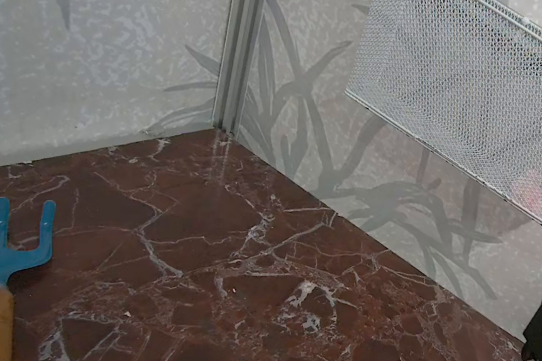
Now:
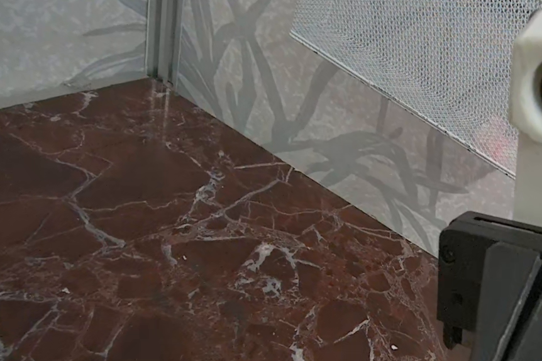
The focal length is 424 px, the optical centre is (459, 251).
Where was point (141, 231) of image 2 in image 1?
[198, 263]
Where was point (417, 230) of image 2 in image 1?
[450, 277]
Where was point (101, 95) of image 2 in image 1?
[173, 142]
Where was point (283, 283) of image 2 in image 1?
[322, 320]
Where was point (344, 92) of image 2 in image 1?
[388, 145]
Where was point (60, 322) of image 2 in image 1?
[120, 342]
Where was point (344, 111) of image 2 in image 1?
[387, 162]
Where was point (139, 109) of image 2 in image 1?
[204, 155]
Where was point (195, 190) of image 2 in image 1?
[247, 229]
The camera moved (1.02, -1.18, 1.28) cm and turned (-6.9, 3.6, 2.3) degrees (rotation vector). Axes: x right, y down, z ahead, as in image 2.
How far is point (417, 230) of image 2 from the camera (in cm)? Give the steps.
Match in image 1: (450, 277)
Lens distortion: small
With the camera's turn undone = (450, 277) rotated by (6.9, -3.6, -2.3) degrees = (423, 227)
Parallax in x = 423 - 417 = 6 px, too small to triangulate
Estimated depth ~ 74.8 cm
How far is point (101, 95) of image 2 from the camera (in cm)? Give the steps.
Match in image 1: (173, 142)
Lens distortion: small, but non-square pixels can throw off triangulation
Estimated depth ~ 58.3 cm
